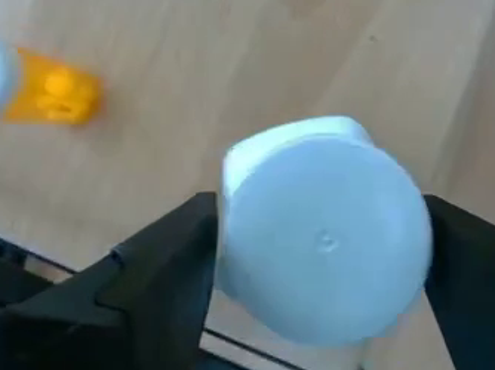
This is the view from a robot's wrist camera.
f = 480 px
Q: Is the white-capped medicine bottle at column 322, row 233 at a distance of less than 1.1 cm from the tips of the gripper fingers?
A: no
